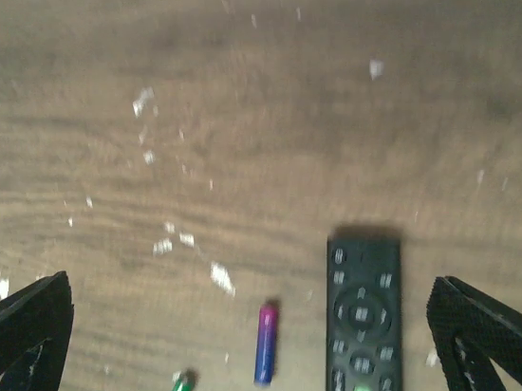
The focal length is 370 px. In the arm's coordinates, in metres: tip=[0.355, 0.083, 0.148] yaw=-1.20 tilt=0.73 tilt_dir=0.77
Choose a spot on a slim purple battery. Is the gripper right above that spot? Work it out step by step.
Slim purple battery: at (269, 312)
Going straight down, the gripper lands at: (334, 274)
Offset right in the picture ≈ -0.041 m
Offset up in the picture ≈ -0.023 m
Picture right, in the arm's axes = (cos(yaw), sin(yaw)) = (cos(-1.20), sin(-1.20)) = (0.362, -0.932)
Picture up, in the arm's axes = (-sin(yaw), cos(yaw)) = (0.932, 0.362)
Move = offset right * picture right + offset up * picture up = -0.041 * (0.362, -0.932) + (-0.023) * (0.932, 0.362) = (-0.036, 0.030) m
Goal = tip + move = (0.355, 0.083) + (-0.036, 0.030) = (0.319, 0.113) m
Distance to move = sqrt((-0.036)^2 + 0.030^2) = 0.047 m
Lined up (within 0.02 m)? 0.047 >= 0.02, so no
